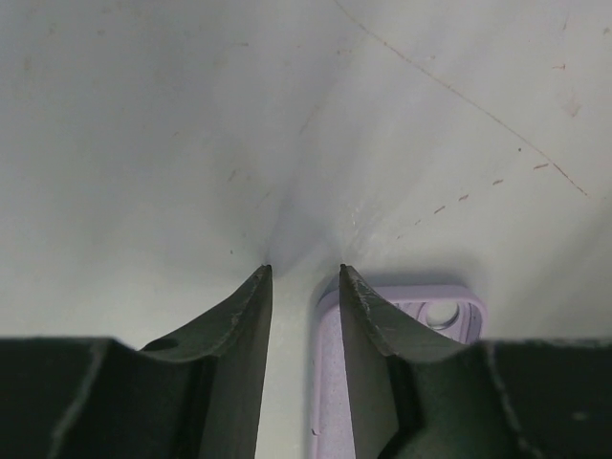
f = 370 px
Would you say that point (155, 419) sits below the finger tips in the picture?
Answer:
Yes.
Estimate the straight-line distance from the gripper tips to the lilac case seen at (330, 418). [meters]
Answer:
Distance is 0.086 meters.
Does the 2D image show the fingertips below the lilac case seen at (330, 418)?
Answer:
No.
